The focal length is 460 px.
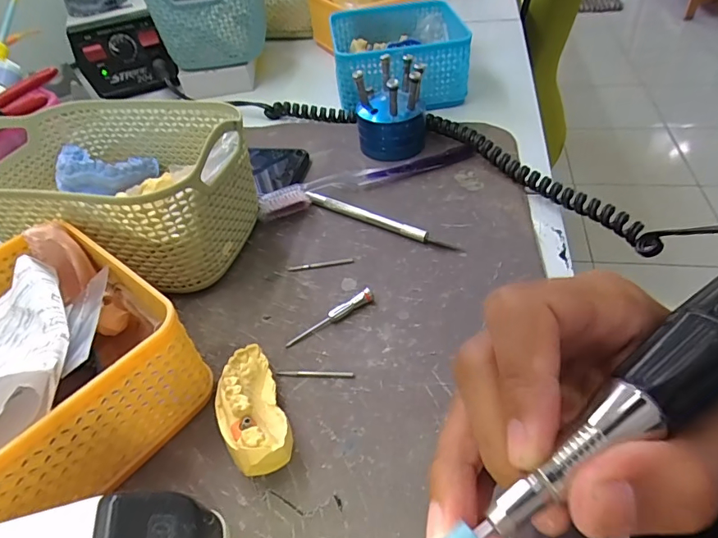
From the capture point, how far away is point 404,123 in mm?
374

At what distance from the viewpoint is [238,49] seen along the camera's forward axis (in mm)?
500

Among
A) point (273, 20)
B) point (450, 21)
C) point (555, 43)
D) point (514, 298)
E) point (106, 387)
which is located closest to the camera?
point (514, 298)

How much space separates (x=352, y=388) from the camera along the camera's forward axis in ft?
0.796

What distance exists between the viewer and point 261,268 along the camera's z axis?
0.316 meters

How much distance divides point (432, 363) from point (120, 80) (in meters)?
0.506

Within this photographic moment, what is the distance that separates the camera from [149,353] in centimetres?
19.9

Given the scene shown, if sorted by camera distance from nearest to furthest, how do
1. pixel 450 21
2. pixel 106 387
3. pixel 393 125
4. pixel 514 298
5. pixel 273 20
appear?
pixel 514 298 < pixel 106 387 < pixel 393 125 < pixel 450 21 < pixel 273 20

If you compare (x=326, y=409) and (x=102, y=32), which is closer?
(x=326, y=409)

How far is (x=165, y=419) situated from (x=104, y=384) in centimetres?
4.5

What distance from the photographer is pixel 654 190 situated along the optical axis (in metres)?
1.530

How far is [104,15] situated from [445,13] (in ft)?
1.199

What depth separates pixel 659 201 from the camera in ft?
5.033

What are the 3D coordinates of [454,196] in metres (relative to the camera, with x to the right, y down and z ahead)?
(0.074, -0.056, 0.352)

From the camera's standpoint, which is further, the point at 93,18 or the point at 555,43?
the point at 555,43

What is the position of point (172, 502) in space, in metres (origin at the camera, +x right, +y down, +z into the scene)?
(-0.063, 0.079, 0.156)

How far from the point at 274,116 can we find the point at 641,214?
147.8 centimetres

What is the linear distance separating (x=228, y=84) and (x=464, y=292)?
0.396 metres

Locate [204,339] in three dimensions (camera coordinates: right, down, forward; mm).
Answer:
(-92, 43, 277)

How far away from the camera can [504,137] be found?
0.420 meters

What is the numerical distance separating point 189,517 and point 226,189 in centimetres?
18.7

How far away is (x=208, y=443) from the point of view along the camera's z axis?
230mm

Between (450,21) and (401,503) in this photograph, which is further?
(450,21)
